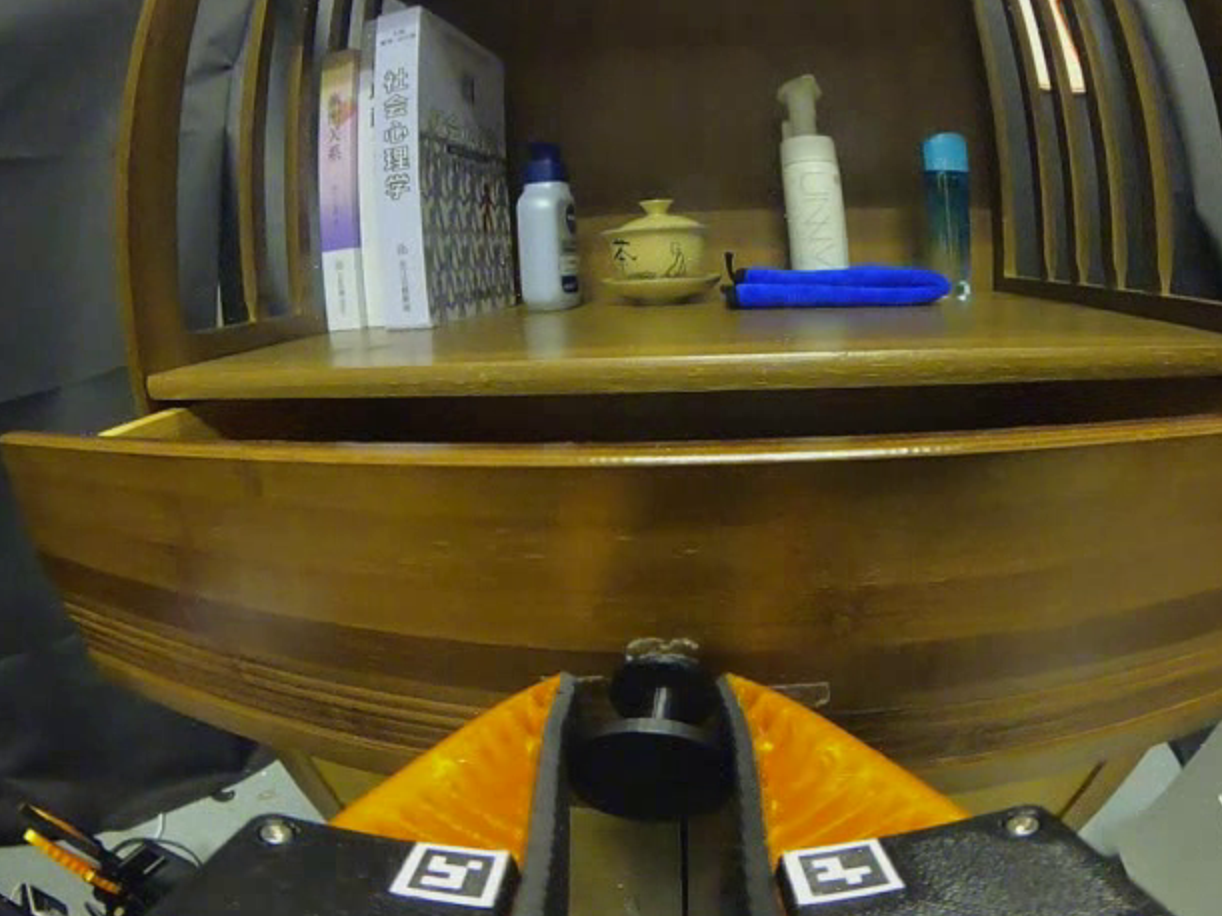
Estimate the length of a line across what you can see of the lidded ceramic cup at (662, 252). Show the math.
Physical size ≈ 6.9 cm
Endpoints: (605, 252), (705, 252)
Size in pixels = 705 − 605 = 100 px
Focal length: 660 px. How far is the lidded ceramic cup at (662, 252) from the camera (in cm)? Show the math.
Depth = focal length × physical size / size in pixels = 660 × 6.9 / 100 = 45.5 cm
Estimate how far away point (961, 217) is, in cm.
42.6
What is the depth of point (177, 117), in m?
0.248
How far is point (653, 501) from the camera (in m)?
0.141
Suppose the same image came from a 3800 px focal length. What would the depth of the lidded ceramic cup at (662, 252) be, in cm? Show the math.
Depth = focal length × physical size / size in pixels = 3800 × 6.9 / 100 = 262.2 cm
